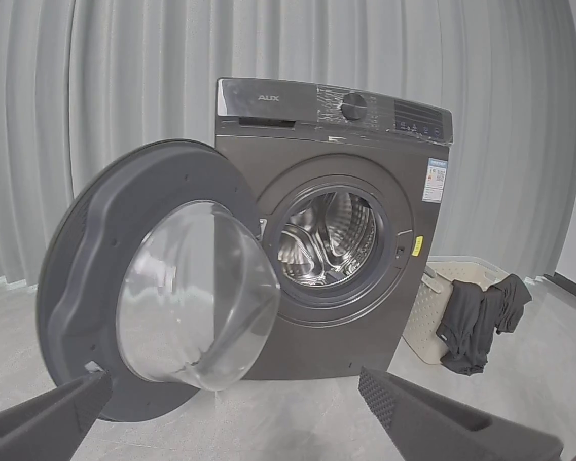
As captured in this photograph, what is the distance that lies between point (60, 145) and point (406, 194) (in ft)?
4.154

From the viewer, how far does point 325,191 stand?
607mm

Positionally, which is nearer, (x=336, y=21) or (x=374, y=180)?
(x=374, y=180)

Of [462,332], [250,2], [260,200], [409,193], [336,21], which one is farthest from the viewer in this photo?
[336,21]

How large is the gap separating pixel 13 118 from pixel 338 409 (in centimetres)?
171.3

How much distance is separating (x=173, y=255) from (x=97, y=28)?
1167 millimetres

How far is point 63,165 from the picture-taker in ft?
2.710

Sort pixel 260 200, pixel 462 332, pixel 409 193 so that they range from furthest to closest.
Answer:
pixel 462 332 > pixel 409 193 > pixel 260 200

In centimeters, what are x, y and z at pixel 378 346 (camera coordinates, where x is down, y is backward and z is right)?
(35.5, -78.7, 29.4)

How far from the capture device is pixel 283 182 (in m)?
0.588

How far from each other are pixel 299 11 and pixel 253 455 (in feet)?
4.977

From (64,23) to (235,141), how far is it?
3.362 feet

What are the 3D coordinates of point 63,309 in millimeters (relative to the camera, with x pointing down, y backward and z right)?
(79, -194, -218)

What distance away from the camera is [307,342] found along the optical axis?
0.727 m

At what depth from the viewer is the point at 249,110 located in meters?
0.514

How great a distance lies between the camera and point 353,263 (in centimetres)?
81.4

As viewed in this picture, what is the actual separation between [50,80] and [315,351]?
1460 millimetres

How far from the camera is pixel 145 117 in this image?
3.045 ft

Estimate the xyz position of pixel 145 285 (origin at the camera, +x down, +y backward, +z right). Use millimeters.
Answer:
(63, -262, -158)

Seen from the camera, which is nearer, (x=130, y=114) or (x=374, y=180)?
(x=374, y=180)

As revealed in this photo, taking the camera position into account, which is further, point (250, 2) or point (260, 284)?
point (250, 2)

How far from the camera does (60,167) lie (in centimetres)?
84.4

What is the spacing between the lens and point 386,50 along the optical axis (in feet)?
3.457
